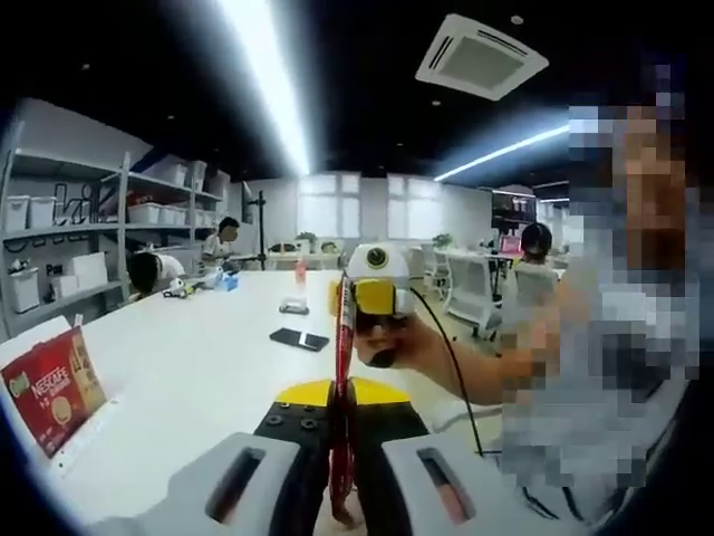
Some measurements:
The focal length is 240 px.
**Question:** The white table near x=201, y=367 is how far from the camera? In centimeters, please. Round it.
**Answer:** Roughly 44 centimetres.

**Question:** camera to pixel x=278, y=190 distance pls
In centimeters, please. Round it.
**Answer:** Roughly 487 centimetres.

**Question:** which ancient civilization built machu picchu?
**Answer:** the inca

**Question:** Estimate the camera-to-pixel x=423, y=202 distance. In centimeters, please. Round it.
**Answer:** Roughly 501 centimetres.

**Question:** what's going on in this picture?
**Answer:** a gripper with black and yellow jaws holds something thin and red over a long white table in a workshop-like office, with a pixelated person close by on the right and other people in the background.

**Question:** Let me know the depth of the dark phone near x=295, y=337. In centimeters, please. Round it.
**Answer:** Roughly 65 centimetres.

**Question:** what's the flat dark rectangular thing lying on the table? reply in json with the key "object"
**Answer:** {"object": "phone"}

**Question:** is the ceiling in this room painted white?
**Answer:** no, it's black

